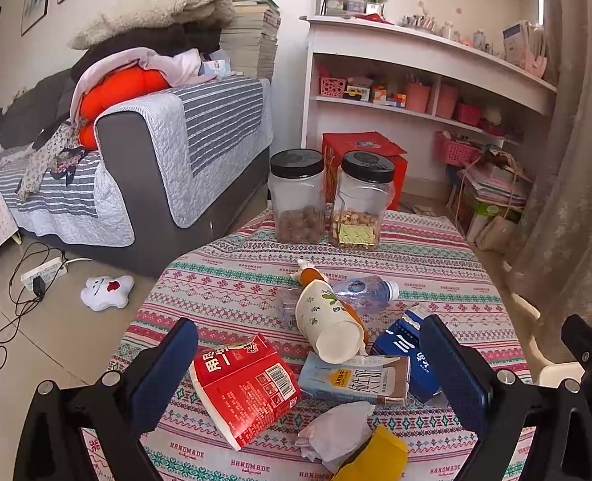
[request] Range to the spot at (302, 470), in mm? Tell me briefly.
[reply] The distance between the lens and the spot at (302, 470) is 196 millimetres.
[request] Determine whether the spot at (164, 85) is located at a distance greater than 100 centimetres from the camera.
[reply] No.
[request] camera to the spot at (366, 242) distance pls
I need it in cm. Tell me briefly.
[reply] In camera coordinates, the spot at (366, 242) has a depth of 49.7 centimetres.
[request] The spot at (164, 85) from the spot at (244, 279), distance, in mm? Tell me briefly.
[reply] Measured in 3D, the distance from the spot at (164, 85) to the spot at (244, 279) is 581 millimetres.
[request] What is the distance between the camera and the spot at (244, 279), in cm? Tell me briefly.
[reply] The spot at (244, 279) has a depth from the camera of 42.0 centimetres.
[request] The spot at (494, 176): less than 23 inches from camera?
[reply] No.
